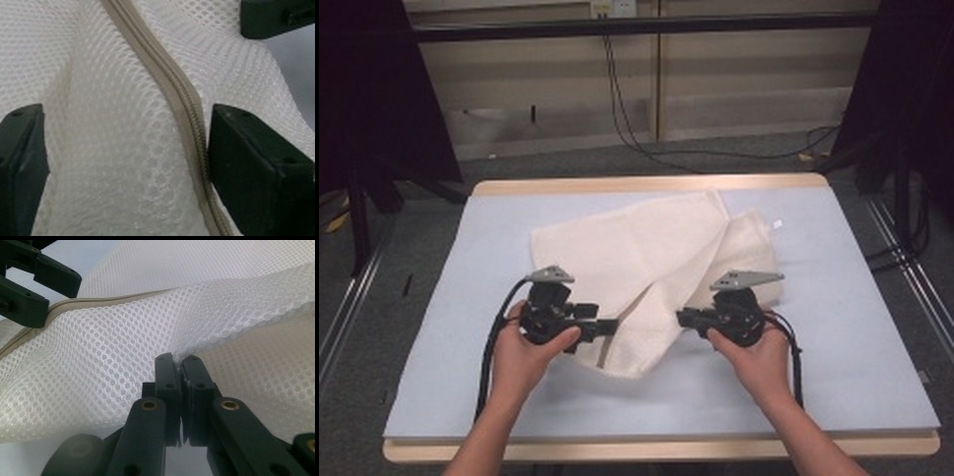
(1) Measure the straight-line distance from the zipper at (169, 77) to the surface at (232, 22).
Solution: around 8.5 centimetres
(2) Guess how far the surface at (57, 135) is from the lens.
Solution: around 15.2 centimetres
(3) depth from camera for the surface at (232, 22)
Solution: around 18.7 centimetres
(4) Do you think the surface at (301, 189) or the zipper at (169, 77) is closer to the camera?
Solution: the surface at (301, 189)
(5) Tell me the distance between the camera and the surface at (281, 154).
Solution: around 7.8 centimetres
